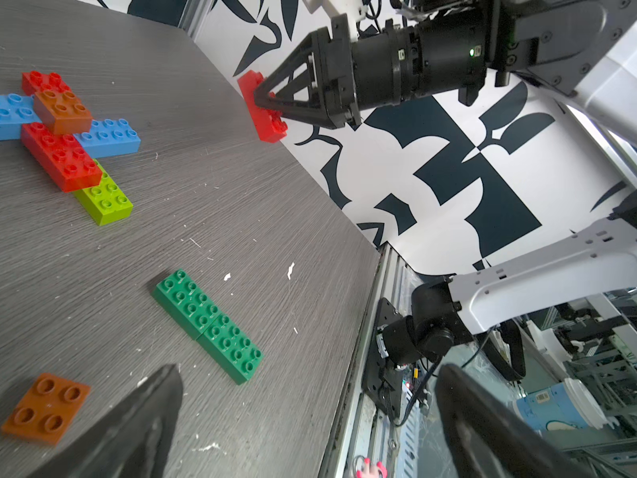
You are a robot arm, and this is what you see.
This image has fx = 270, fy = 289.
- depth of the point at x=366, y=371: 16.2 inches
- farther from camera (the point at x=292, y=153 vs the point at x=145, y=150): the point at x=292, y=153
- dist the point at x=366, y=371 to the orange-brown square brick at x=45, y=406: 14.1 inches
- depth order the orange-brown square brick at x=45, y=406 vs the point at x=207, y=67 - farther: the point at x=207, y=67
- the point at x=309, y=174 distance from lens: 26.5 inches
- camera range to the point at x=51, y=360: 7.6 inches
